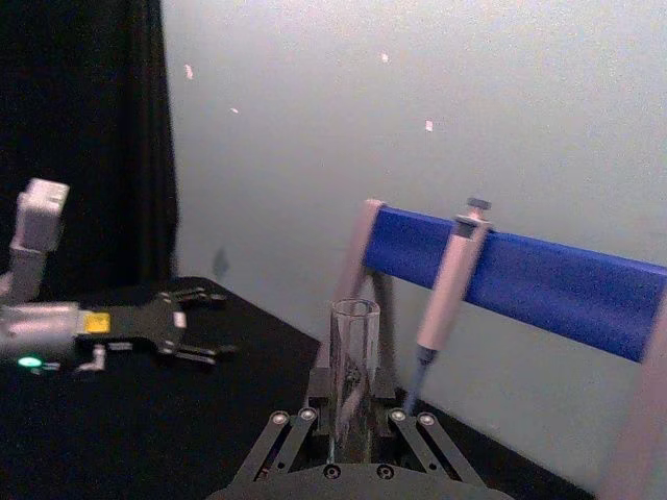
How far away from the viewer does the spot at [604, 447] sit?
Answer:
41.5 cm.
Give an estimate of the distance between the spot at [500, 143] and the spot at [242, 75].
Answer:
51.7 cm.
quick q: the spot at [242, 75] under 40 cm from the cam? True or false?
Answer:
False.
